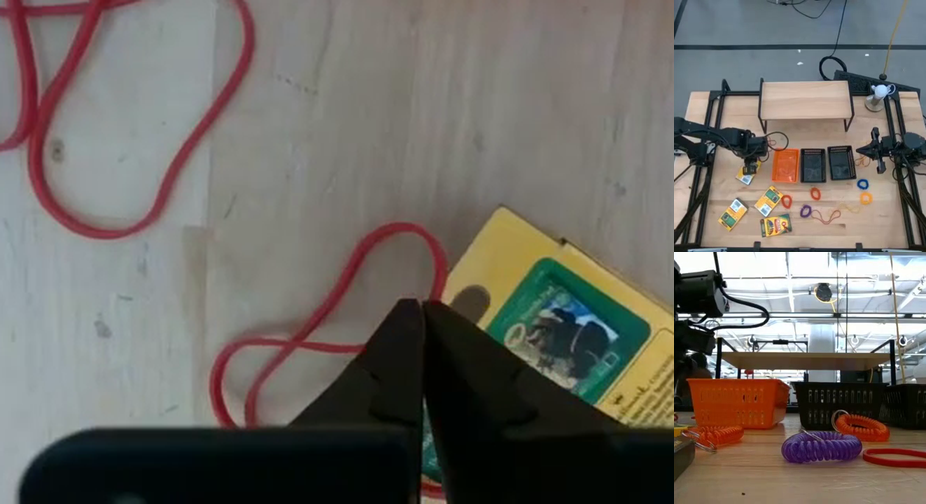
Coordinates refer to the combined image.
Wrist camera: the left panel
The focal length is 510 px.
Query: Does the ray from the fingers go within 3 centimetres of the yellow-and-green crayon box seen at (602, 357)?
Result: nope
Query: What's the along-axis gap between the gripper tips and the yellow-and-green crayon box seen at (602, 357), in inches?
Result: The forward offset of the yellow-and-green crayon box seen at (602, 357) from the gripper's fingertips along the approach axis is 0.4 inches.
